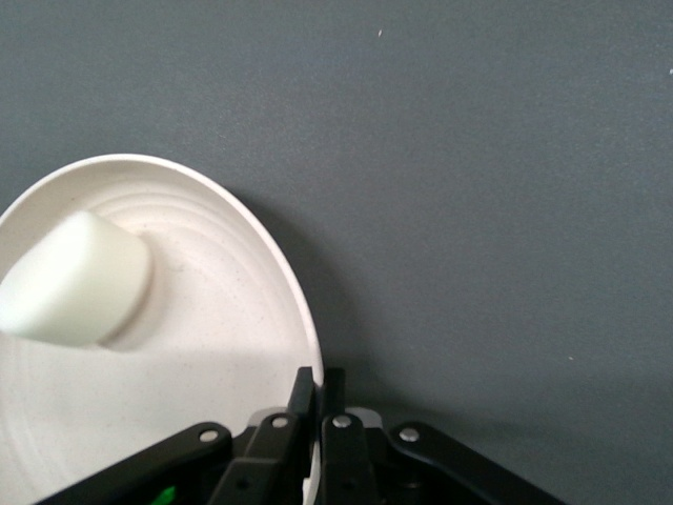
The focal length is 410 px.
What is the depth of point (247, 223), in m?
0.159
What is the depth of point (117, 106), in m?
0.200
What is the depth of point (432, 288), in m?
0.164
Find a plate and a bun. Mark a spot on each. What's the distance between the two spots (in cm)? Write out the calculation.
Plate: at (210, 379), depth ≈ 18.3 cm
Bun: at (73, 279), depth ≈ 16.9 cm
Offset across the image ≈ 7.1 cm
Depth offset = 18.3 - 16.9 = 1.4 cm
Straight-line distance = √(offset across the image² + depth offset²) = √(7.1² + 1.4²) = 7.2 cm
